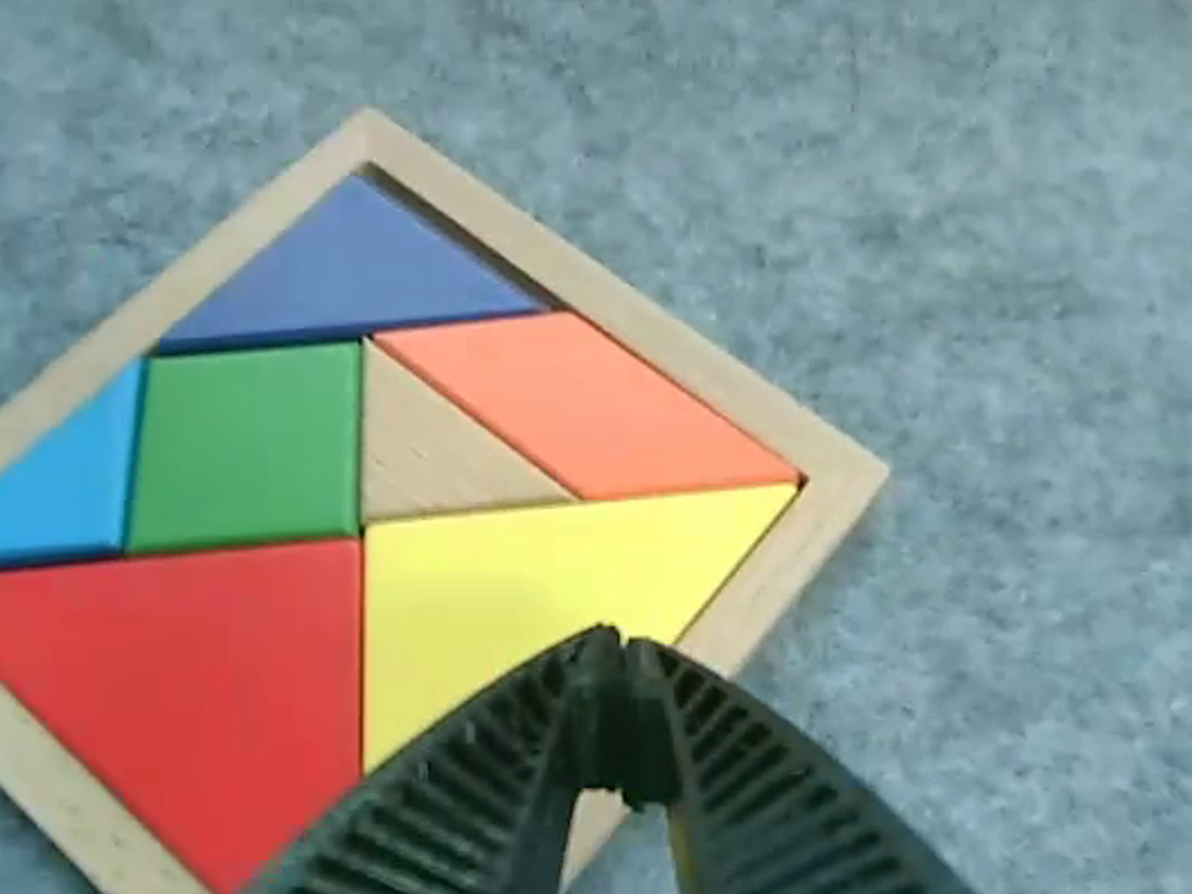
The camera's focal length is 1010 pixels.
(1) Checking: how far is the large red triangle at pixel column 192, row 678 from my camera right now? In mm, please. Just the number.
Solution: 148
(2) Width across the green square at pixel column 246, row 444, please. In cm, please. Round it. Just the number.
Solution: 3
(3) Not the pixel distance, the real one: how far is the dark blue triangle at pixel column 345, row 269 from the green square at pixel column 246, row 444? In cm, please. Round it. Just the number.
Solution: 4
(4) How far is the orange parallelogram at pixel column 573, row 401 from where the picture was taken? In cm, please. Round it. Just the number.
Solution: 17
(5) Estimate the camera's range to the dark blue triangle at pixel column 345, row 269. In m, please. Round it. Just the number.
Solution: 0.18
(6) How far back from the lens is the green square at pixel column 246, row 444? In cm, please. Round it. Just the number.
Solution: 16
